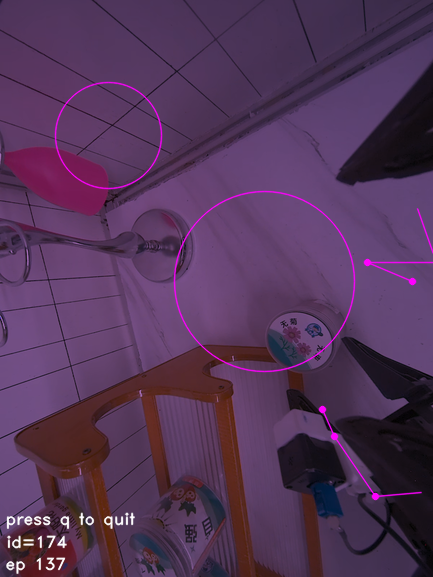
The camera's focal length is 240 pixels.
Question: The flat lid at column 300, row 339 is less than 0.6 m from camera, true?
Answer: Yes

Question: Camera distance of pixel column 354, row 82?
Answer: Approx. 0.320 m

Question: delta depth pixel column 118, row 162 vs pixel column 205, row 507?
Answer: Approx. 0.224 m

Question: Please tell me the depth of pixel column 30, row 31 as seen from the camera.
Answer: Approx. 0.278 m

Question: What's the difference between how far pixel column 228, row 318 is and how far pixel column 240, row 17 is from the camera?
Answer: Approx. 0.142 m

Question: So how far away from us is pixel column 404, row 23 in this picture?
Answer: Approx. 0.305 m

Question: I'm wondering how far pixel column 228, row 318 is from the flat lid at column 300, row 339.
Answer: Approx. 0.171 m

